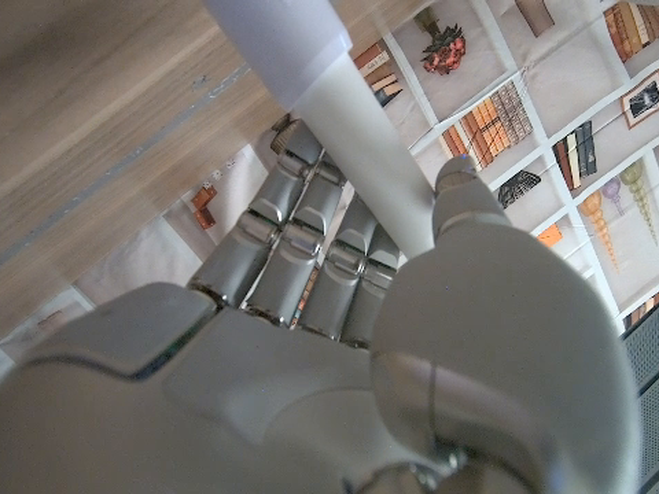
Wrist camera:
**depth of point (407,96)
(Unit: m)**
About 0.577 metres

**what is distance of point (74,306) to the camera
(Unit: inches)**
About 20.8 inches

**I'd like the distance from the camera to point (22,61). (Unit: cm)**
About 13.3 centimetres

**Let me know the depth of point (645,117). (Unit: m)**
About 0.652 metres

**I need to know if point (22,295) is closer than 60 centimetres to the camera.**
Yes

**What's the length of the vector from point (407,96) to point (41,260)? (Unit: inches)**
About 22.9 inches

